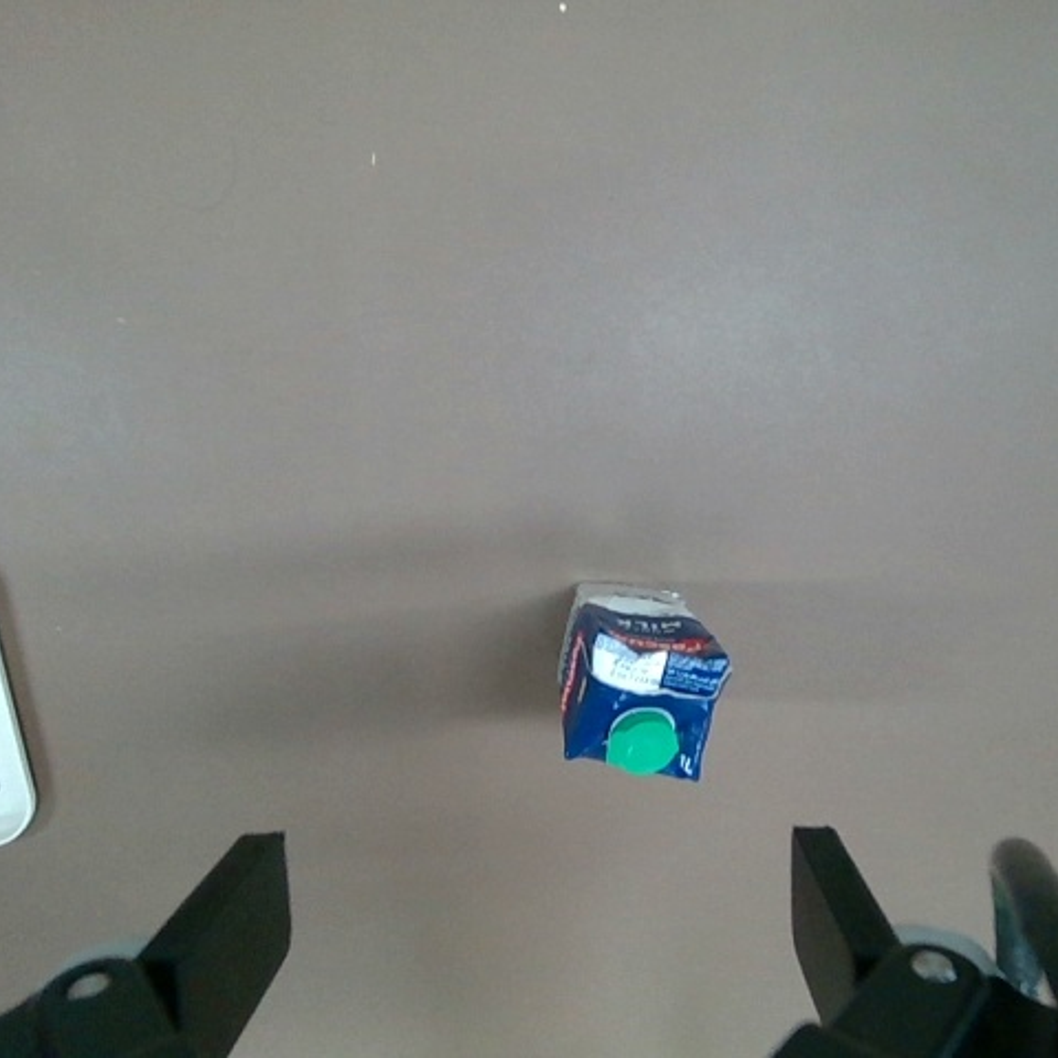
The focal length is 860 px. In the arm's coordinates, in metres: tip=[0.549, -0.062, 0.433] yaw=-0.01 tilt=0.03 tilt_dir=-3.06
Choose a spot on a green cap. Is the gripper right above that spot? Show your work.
Green cap: at (642, 743)
Where the gripper would land: (593, 544)
Error right in the image ≈ 0.027 m
Error up in the image ≈ -0.067 m
Image right, in the arm's axes = (cos(yaw), sin(yaw)) = (cos(-0.01), sin(-0.01)) = (1.000, -0.010)
Image up, in the arm's axes = (-sin(yaw), cos(yaw)) = (0.010, 1.000)
Move = error right × image right + error up × image up = 0.027 × (1.000, -0.010) + (-0.067) × (0.010, 1.000) = (0.026, -0.067) m
Target = tip + move = (0.549, -0.062) + (0.026, -0.067) = (0.575, -0.129) m
Length of the move = √(0.026² + (-0.067)²) = 0.072 m
Lined up (within 0.02 m)? 0.072 ≥ 0.02, so no
